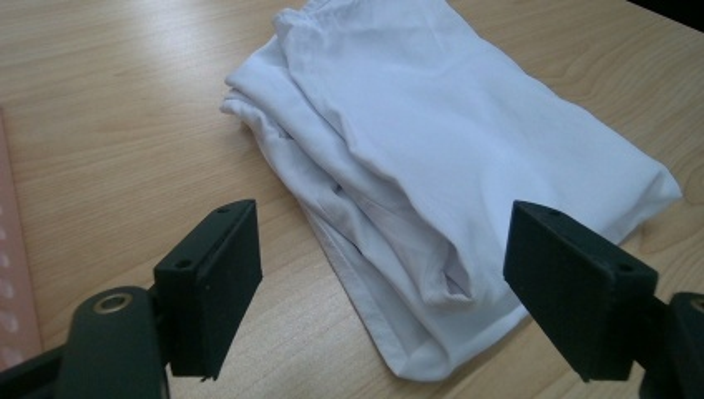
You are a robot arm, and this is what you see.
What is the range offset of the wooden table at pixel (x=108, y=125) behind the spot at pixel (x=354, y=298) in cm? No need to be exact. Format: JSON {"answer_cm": 6}
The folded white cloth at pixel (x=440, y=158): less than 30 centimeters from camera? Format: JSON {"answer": true}
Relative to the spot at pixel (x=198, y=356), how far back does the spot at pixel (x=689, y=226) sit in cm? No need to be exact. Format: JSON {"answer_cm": 13}
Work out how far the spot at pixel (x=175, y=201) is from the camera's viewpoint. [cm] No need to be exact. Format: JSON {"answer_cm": 19}
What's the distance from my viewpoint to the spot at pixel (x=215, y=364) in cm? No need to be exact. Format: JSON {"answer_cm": 7}
